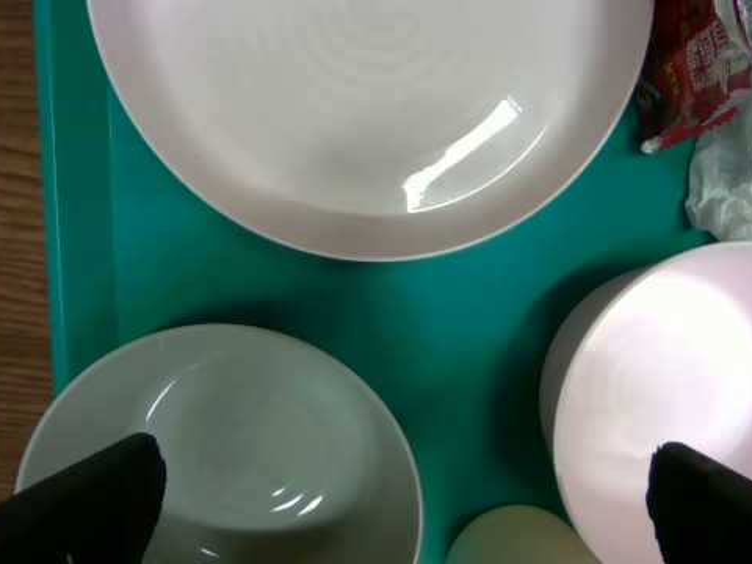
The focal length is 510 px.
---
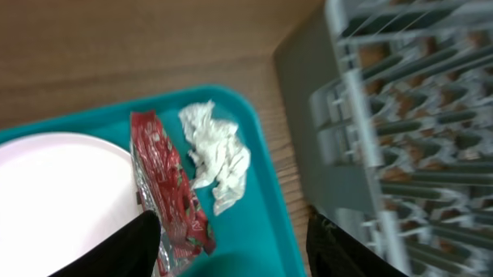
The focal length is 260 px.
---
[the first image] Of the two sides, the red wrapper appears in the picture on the right.
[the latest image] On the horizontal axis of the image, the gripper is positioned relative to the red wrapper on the right.
